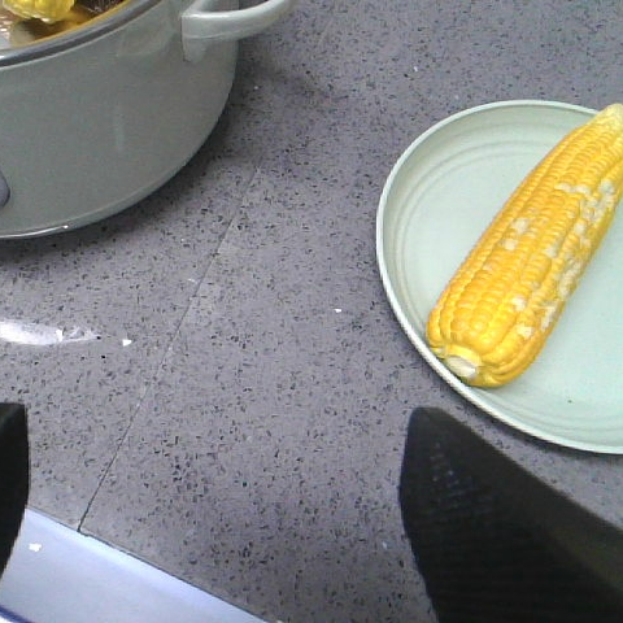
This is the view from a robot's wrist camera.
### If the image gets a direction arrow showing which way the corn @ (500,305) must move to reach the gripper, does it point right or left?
left

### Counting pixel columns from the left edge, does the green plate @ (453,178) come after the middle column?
yes

